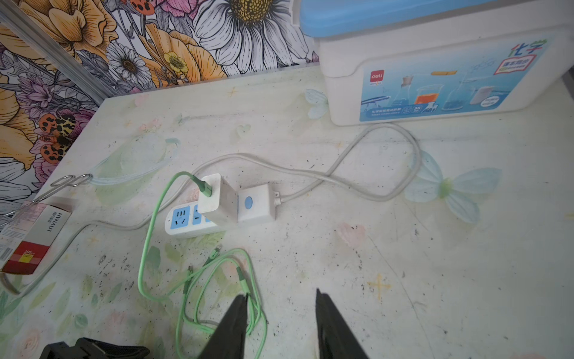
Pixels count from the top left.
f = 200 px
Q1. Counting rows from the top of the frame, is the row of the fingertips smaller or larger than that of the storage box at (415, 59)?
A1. larger

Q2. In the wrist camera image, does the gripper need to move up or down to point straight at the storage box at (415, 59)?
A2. up

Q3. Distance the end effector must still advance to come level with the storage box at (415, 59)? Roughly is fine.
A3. 22cm

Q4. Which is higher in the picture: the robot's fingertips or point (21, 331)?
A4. the robot's fingertips

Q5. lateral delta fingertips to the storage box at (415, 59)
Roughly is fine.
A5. right: 16cm

